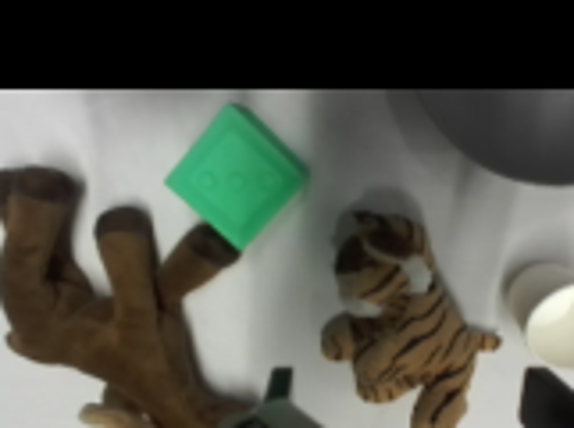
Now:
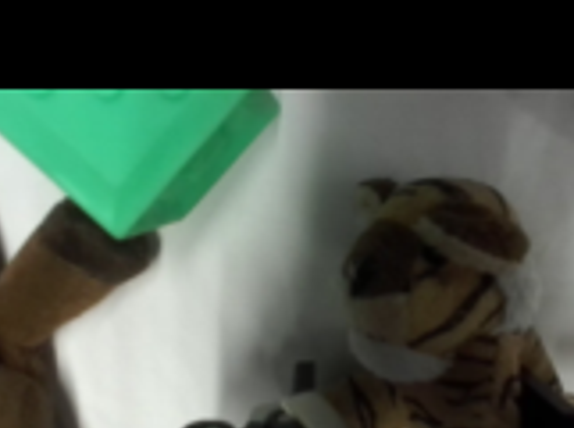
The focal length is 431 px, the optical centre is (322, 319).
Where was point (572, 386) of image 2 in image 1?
[475, 321]
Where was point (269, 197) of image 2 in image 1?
[303, 219]
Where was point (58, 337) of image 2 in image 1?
[186, 297]
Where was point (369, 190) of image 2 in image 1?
[357, 216]
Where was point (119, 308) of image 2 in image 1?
[220, 280]
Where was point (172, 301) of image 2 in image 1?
[250, 276]
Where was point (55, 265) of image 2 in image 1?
[195, 259]
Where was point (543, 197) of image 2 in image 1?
[453, 216]
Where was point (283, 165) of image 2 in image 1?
[311, 202]
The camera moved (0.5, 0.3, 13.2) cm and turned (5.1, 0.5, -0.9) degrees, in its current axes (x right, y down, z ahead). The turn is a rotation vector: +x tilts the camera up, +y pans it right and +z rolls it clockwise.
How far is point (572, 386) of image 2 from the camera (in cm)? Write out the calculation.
In image 1: (475, 321)
Lens distortion: small
Corrected for the turn = (475, 321) rotated by (-5.1, -0.5, 0.9) degrees = (471, 362)
Parallax in x = 471 − 572 = -101 px
Pixels from centre = 471 − 322 = 149 px
Depth = (focal length × move right − pixels from centre × move ahead) ÷ parallax = (431 × 0.5 − 149 × 13.2) ÷ (-101) = (215.5 − 1966.8) ÷ (-101) = -1751.3 ÷ (-101) = 17.3 cm
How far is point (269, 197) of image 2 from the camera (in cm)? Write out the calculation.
In image 1: (303, 219)
Lens distortion: small
Corrected for the turn = (303, 219) rotated by (-5.1, -0.5, 0.9) degrees = (301, 258)
Parallax in y = 258 − 197 = 61 px
Pixels from centre = 258 − 319 = -61 px
Depth = (focal length × move down − pixels from centre × move ahead) ÷ parallax = (431 × 0.3 − (-61) × 13.2) ÷ 61 = (129.3 − (-805.2)) ÷ 61 = 934.5 ÷ 61 = 15.3 cm
